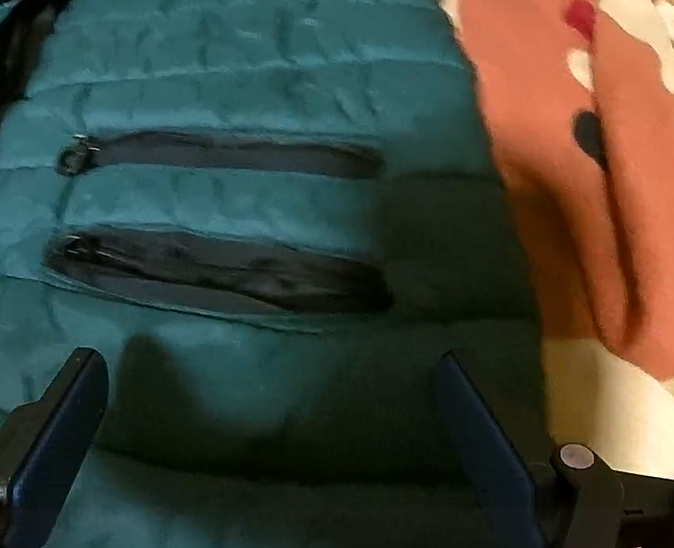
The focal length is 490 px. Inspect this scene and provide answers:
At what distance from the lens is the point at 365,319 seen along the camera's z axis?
136 mm

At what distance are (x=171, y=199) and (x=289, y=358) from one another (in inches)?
2.59

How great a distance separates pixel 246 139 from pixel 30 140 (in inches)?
3.66

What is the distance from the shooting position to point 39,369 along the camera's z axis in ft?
0.424

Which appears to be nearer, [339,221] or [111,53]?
[339,221]

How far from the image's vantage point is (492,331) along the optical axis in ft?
0.444

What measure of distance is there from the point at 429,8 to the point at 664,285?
0.486 ft

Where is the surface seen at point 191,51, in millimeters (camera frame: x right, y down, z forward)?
(-58, -90, 178)

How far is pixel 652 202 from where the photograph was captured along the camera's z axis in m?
0.154

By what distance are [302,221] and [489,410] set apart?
0.083m

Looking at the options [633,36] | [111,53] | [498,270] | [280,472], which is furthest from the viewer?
[633,36]

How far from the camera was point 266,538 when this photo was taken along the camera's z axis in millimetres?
113

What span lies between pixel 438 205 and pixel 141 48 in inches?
5.53

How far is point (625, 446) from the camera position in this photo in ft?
0.454

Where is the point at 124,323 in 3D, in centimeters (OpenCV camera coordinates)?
(-6.2, 1.6, 13.4)

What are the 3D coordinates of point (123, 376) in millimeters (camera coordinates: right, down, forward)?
(-60, 30, 129)

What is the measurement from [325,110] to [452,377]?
0.336ft

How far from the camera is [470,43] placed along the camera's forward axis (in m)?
0.218

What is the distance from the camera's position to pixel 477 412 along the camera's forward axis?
0.093m

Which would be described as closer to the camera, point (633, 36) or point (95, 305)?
point (95, 305)

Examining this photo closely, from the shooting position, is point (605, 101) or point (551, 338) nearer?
point (551, 338)

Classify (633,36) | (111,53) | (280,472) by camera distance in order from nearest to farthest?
(280,472) < (111,53) < (633,36)

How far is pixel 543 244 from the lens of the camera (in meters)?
0.169
